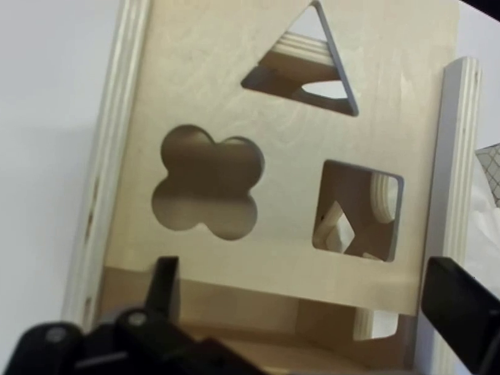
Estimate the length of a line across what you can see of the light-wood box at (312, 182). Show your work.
Real size ≈ 13.9 cm
Endpoints: (91, 161), (468, 198)
Size in pixels = √((468 − 91)² + (198 − 161)²) = 379 px
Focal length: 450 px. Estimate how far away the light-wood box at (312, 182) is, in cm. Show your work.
Depth = focal length × real size / size in pixels = 450 × 13.9 / 379 = 16.5 cm
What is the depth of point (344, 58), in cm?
17.2
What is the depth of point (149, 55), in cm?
15.7
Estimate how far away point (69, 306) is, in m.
0.147
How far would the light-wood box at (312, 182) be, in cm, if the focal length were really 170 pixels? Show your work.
Depth = focal length × real size / size in pixels = 170 × 13.9 / 379 = 6.2 cm
